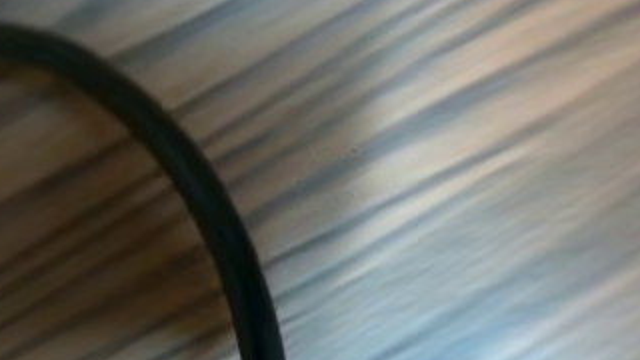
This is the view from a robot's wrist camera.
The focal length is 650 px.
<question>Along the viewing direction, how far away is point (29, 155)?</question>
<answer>approximately 0.100 metres</answer>
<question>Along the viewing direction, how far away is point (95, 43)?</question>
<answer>approximately 0.098 metres</answer>
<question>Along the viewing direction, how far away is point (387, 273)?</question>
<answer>approximately 0.113 metres</answer>
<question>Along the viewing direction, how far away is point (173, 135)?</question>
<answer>approximately 0.097 metres</answer>
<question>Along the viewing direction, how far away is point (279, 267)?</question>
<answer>approximately 0.110 metres</answer>
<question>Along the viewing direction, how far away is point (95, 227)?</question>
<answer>approximately 0.104 metres</answer>
